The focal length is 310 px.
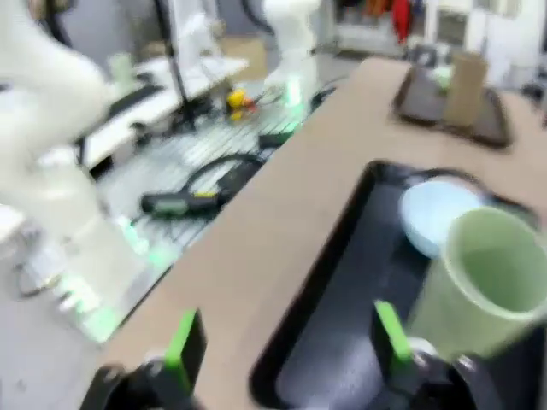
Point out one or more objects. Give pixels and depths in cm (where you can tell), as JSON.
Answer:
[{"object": "green cup", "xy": [487, 283], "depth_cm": 20.2}, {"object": "black tray", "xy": [343, 325], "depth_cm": 29.6}, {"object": "floor", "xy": [197, 187]}]

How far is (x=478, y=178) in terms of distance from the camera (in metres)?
0.463

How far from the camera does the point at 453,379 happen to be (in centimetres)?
7.9

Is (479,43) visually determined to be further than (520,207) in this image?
Yes

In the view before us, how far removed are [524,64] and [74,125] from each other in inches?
172.76

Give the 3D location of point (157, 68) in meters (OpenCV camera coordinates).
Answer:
(-0.501, -0.601, 1.132)

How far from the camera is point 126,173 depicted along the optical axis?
74.6cm

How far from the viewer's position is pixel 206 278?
35.1cm

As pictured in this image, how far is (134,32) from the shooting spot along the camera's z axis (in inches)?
93.65

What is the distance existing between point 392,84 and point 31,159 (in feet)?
2.692

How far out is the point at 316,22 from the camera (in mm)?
3524

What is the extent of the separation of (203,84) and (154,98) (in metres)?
0.187

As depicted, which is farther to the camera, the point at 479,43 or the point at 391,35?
the point at 391,35

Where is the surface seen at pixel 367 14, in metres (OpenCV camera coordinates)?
(1.200, -2.653, 3.429)

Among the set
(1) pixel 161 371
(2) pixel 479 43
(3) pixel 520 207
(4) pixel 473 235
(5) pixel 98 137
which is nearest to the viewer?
(1) pixel 161 371

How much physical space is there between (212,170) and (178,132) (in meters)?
0.236

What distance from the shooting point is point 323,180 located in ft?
1.537

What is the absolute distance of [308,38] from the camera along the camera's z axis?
834 mm
